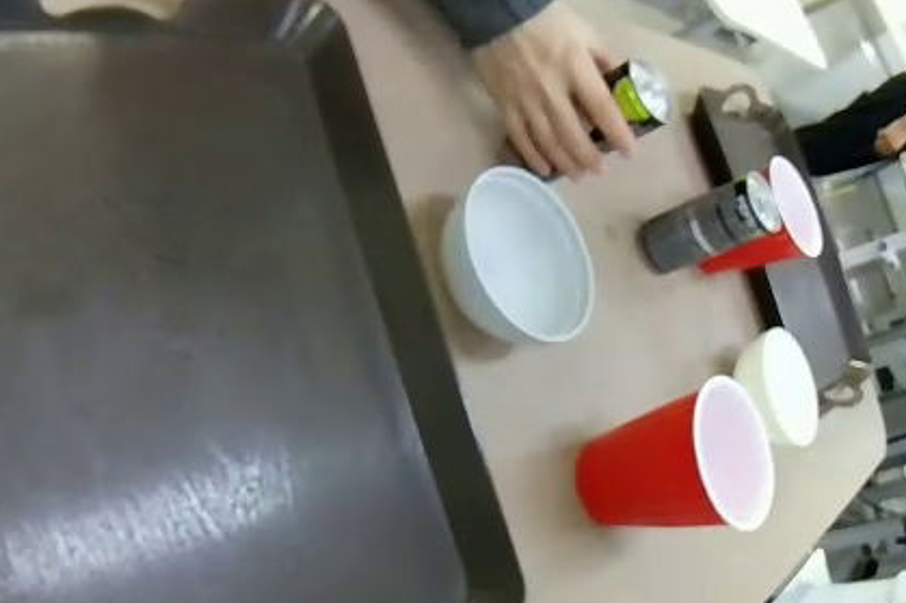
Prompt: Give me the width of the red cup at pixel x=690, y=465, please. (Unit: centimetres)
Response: About 8.1 centimetres across.

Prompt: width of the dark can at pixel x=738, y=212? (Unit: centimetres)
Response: Around 4.9 centimetres across.

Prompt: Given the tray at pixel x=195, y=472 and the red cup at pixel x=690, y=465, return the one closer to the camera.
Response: The tray.

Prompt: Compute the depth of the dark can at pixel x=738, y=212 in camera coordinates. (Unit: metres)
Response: Close to 0.602 metres.

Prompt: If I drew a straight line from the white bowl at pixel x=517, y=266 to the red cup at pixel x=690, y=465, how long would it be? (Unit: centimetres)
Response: Roughly 17.0 centimetres.

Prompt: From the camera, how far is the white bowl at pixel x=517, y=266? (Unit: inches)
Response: Around 20.1 inches.

